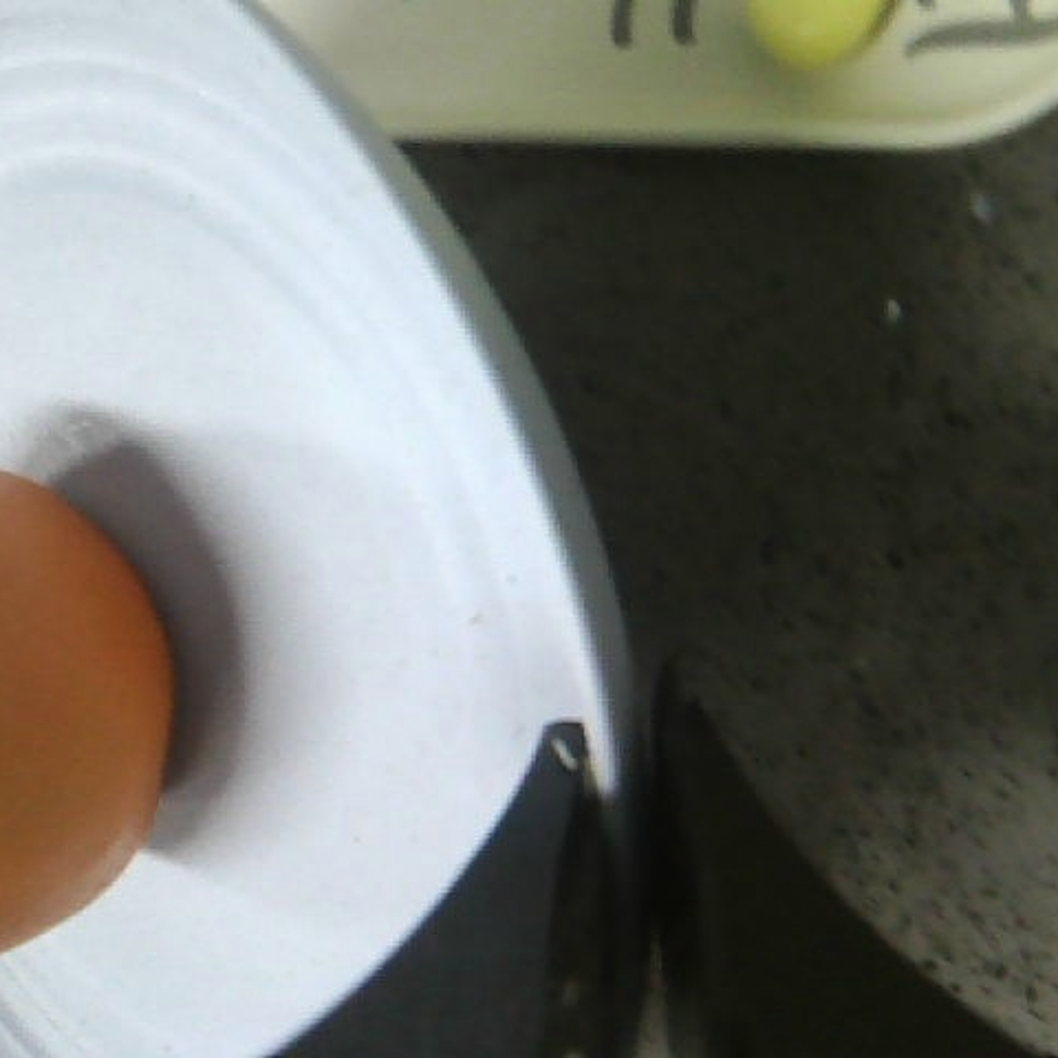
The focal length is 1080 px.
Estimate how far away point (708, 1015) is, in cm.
6.6
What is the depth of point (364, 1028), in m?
0.064
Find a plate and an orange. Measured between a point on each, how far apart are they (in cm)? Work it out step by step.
Plate: pixel (201, 314), depth ~ 15.9 cm
Orange: pixel (38, 651), depth ~ 14.9 cm
Difference across the image ~ 5.1 cm
Depth difference = 15.9 - 14.9 = 1.0 cm
Distance = sqrt(difference across the image**2 + depth difference**2) = sqrt(5.1**2 + 1.0**2) = 5.2 cm
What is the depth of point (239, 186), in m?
0.149
